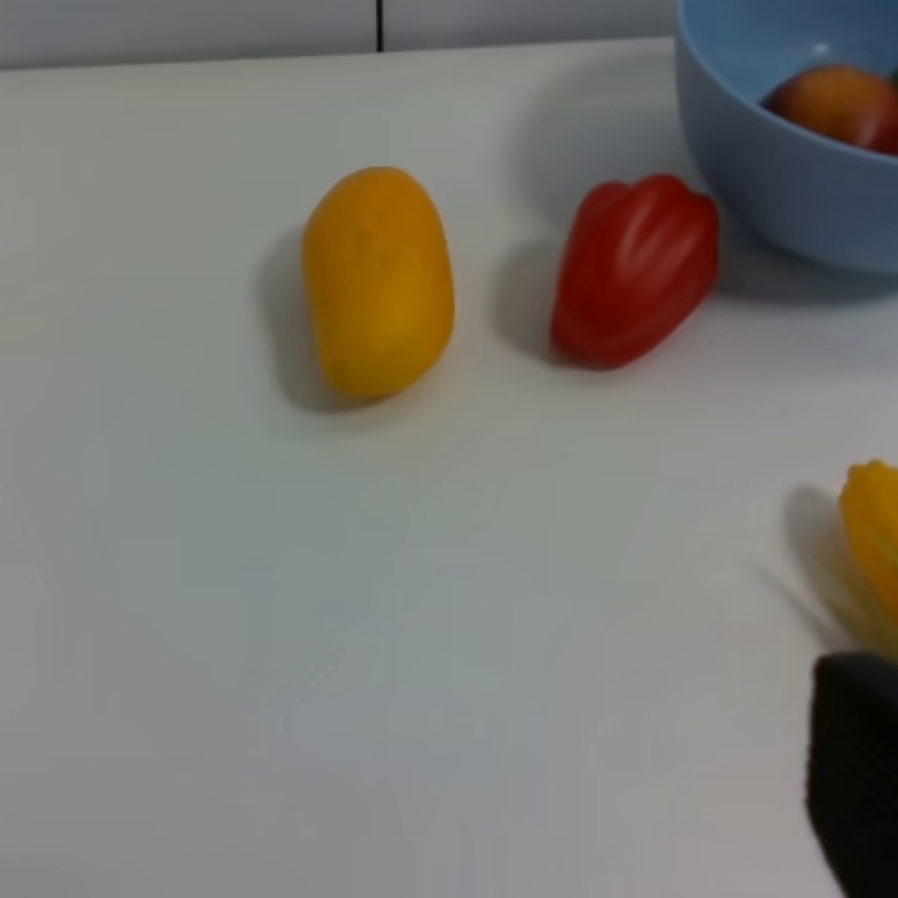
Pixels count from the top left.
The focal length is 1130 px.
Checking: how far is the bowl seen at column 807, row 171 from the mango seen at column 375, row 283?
I get 6.3 inches.

